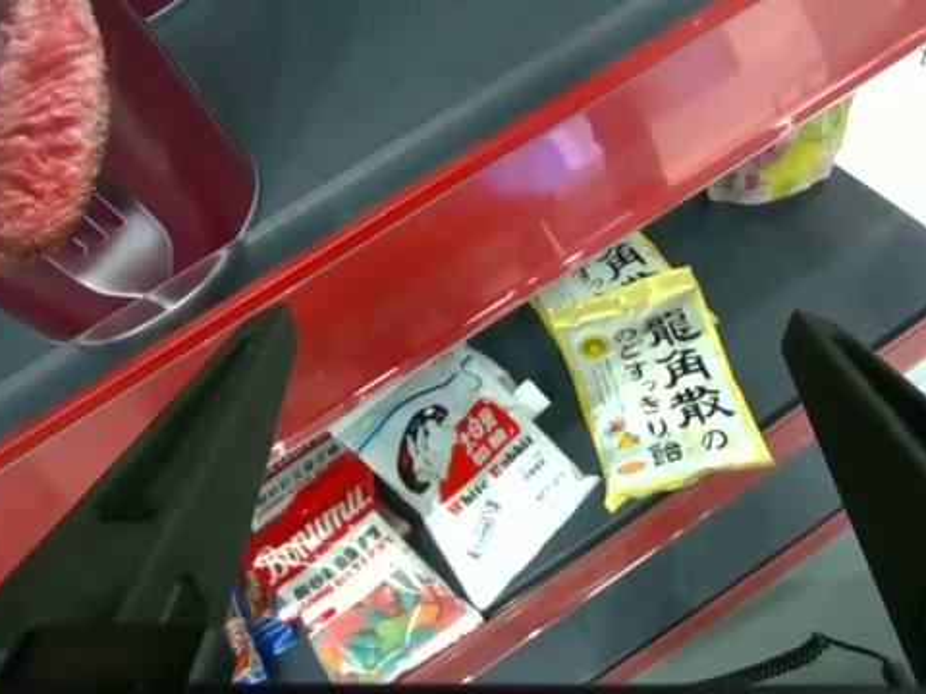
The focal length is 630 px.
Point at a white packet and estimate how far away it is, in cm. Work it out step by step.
Location: (448, 440)
Opposite edges: (416, 510), (524, 405)
Size in pixels = √((524 − 416)² + (510 − 405)²) = 151 px
Real size ≈ 12.1 cm
Depth = focal length × real size / size in pixels = 630 × 12.1 / 151 = 50.5 cm
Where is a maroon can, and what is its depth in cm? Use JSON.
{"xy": [170, 195], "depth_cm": 12.7}
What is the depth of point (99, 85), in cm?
10.8
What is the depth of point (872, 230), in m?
0.565
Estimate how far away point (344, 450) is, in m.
0.547
